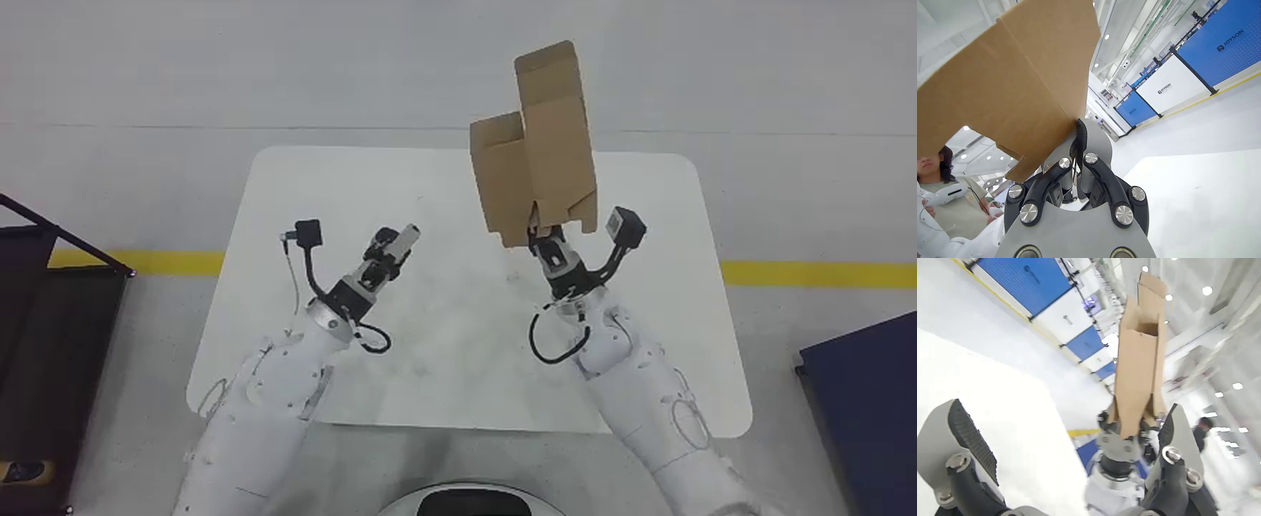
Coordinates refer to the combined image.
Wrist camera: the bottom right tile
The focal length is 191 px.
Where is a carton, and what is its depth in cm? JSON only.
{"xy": [1136, 372], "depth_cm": 23.9}
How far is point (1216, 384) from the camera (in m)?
6.249
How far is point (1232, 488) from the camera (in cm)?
578.9
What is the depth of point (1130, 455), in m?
0.290
